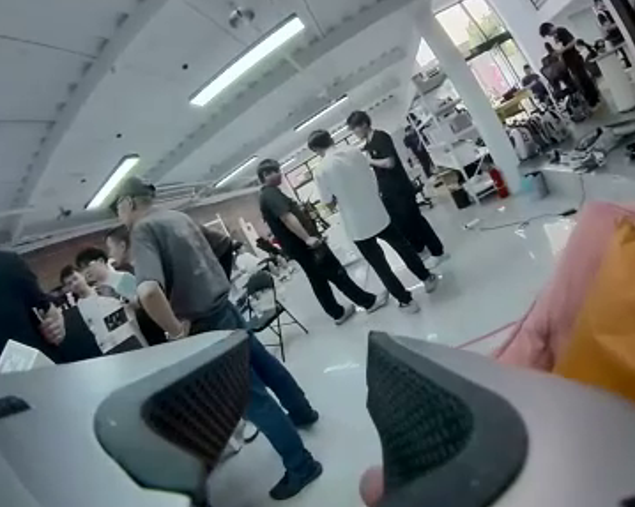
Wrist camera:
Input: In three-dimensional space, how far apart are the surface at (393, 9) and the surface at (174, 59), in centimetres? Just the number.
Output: 253.7
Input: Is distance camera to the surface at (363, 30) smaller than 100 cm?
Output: No.
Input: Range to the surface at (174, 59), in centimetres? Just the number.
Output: 177.4
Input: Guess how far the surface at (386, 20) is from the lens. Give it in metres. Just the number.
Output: 2.490
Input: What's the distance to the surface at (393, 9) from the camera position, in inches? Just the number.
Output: 88.7
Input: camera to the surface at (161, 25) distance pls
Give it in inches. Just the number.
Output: 52.9
